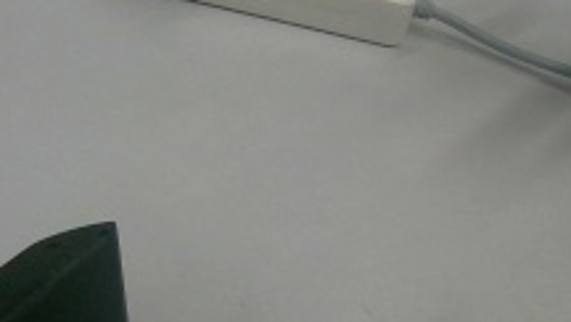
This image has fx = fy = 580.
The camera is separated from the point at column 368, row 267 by 0.208 m.
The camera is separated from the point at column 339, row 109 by 0.286 m.
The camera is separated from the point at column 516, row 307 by 0.205 m.
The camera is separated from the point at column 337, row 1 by 0.332 m.
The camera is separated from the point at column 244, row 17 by 0.340 m.
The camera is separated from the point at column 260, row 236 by 0.211 m.
